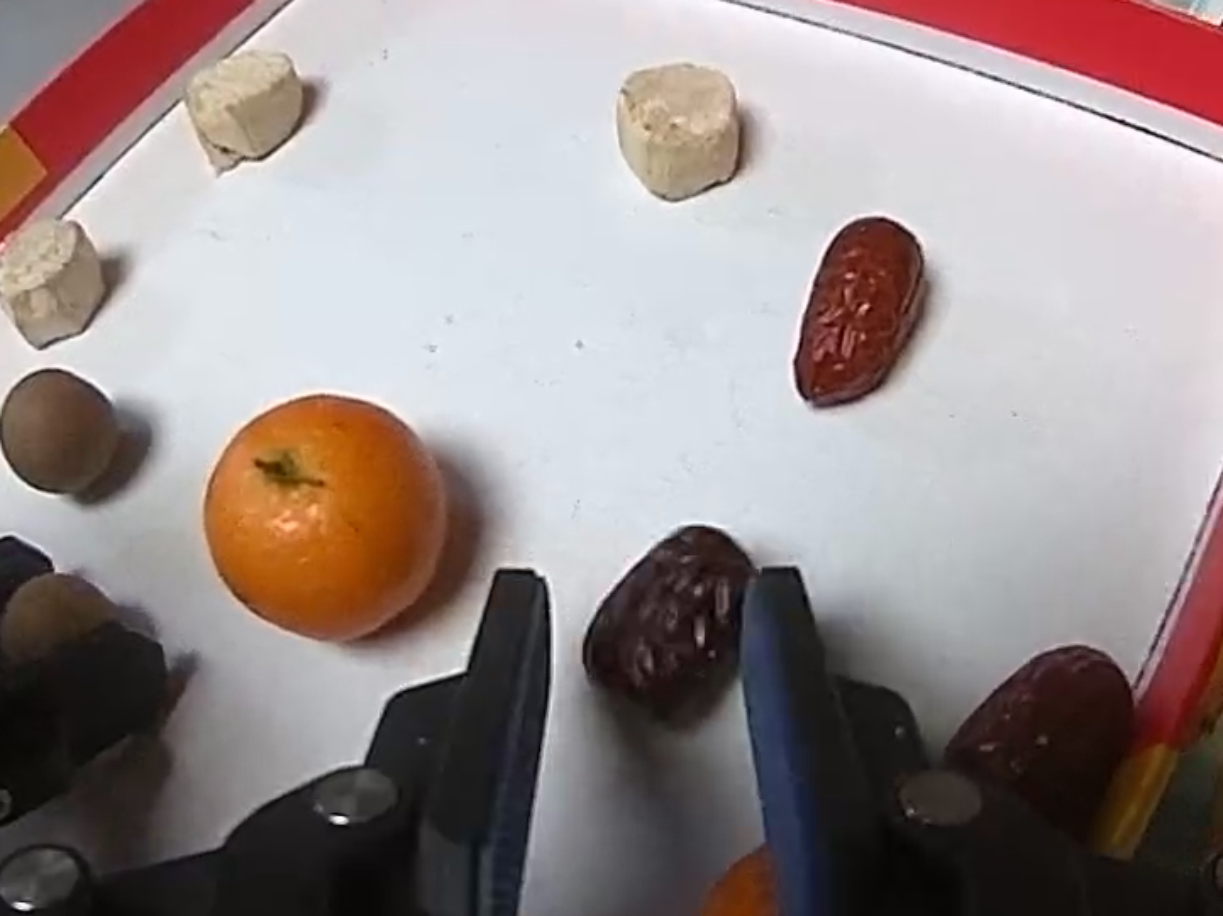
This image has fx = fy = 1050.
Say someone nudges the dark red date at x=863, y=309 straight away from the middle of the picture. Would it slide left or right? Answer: right
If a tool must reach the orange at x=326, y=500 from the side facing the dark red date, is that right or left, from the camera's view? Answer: right
